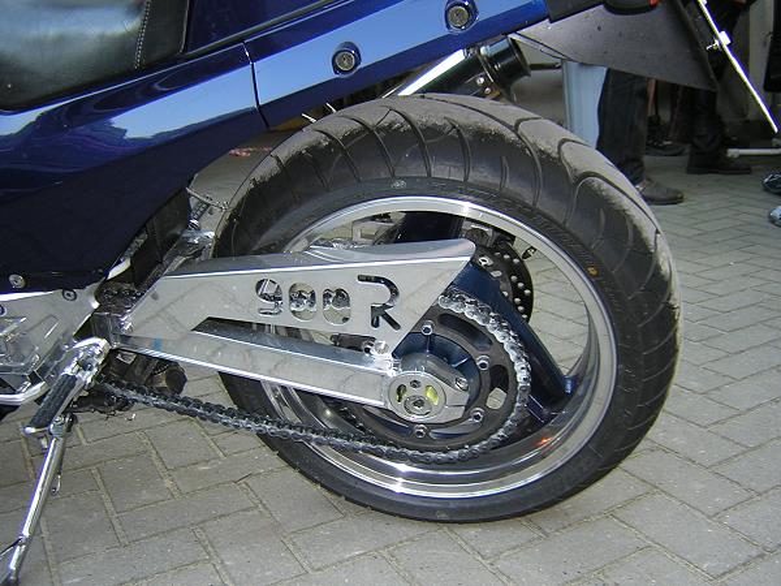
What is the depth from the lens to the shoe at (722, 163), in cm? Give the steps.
Edge pixels: (686, 165), (749, 165)
Actual span parallel to the image plane ≈ 30.7 cm
Span in pixels = 749 - 686 = 63 px
Focal length ≈ 810 px
Distance from the camera = focal length * actual span / span in pixels = 810 * 30.7 / 63 = 394.7 cm
